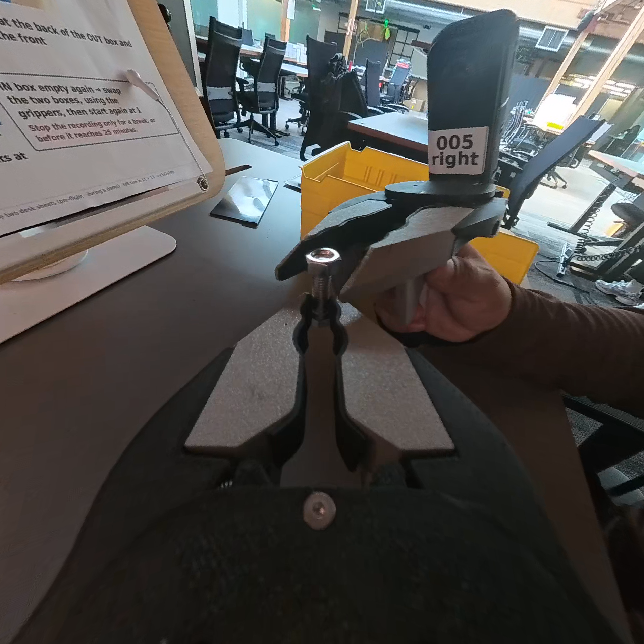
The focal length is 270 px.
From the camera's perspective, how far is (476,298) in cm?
19.8

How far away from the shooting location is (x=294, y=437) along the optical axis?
7.5cm

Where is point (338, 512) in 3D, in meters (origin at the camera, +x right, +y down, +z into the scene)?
(0.003, 0.035, 0.050)

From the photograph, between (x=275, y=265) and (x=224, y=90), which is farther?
(x=224, y=90)

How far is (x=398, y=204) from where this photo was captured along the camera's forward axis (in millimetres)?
184

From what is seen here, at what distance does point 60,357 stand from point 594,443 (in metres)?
0.664

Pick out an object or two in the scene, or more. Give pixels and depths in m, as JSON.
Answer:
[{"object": "bolt", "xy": [320, 289], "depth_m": 0.132}]

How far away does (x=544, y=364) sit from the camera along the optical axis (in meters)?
0.250

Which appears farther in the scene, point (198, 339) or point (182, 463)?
point (198, 339)

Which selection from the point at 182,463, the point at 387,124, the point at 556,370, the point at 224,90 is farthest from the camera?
the point at 224,90

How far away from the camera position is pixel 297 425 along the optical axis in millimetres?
74

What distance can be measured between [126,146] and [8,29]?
73mm

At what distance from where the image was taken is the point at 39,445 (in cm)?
16.6

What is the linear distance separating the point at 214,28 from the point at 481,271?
9.037 ft

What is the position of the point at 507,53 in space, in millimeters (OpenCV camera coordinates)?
(98, -141, 142)

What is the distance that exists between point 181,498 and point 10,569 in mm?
164

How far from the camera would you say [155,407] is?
19.5cm

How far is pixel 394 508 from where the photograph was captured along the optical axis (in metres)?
0.050
